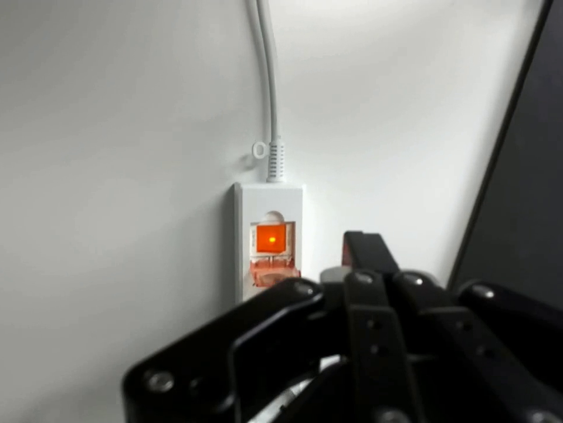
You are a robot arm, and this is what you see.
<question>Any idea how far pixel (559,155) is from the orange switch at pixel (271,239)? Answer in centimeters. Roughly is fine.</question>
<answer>Estimated: 27 cm.</answer>
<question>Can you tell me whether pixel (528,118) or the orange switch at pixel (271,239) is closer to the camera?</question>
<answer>Should be the orange switch at pixel (271,239).</answer>
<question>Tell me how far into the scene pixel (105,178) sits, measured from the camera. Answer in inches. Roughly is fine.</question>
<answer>It's 12 in away.</answer>
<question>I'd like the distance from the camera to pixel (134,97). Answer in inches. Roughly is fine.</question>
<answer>Somewhere near 12 in.</answer>
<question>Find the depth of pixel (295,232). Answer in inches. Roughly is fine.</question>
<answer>It's about 12 in away.</answer>
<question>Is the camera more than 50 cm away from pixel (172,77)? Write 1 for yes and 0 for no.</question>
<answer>0</answer>
